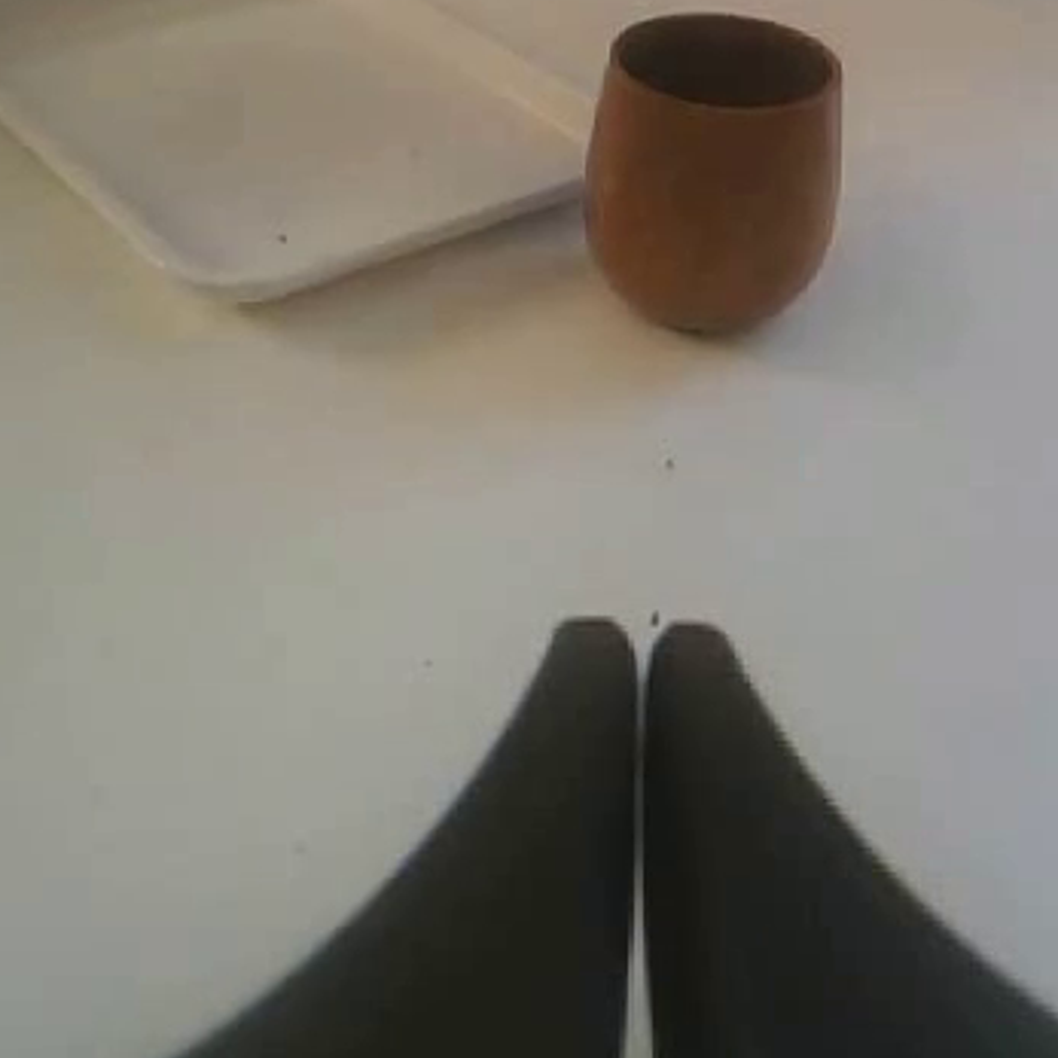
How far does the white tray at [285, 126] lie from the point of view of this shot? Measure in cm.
53.4 centimeters
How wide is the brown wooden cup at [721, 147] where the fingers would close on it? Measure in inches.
2.8 inches
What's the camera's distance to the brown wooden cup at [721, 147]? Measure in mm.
397 millimeters
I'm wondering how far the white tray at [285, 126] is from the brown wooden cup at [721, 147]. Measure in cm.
20.3 centimeters
